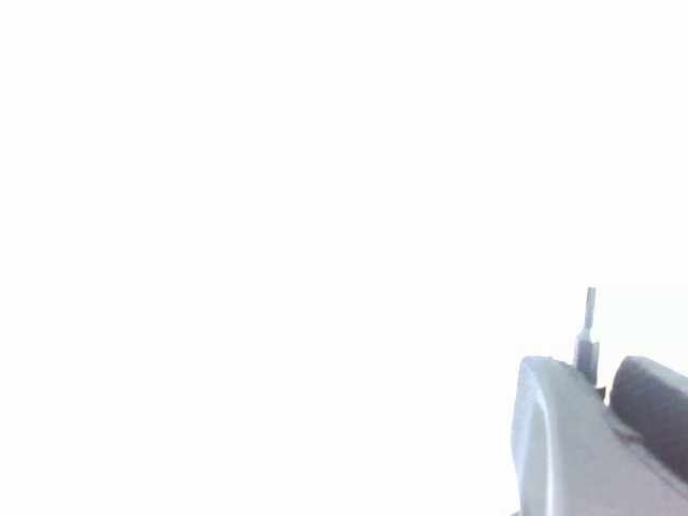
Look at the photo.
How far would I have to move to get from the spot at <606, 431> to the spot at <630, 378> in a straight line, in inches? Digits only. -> 0.8
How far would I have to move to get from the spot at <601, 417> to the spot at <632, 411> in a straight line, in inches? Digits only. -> 0.5
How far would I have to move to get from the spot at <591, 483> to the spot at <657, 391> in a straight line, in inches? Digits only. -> 1.3
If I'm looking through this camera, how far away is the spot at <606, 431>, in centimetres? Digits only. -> 8.5
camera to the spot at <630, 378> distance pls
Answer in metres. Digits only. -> 0.101
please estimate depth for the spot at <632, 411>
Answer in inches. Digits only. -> 3.8
